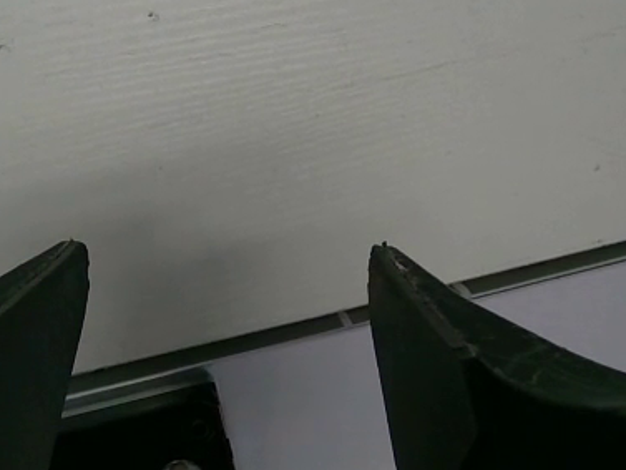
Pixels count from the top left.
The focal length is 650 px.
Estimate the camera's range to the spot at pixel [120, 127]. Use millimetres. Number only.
234
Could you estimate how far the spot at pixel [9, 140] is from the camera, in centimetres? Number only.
22.7
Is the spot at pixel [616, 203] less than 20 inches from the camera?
Yep
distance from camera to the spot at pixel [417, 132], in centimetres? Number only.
26.1
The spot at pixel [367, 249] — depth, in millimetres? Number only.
274
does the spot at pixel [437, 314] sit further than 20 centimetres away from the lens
Nope
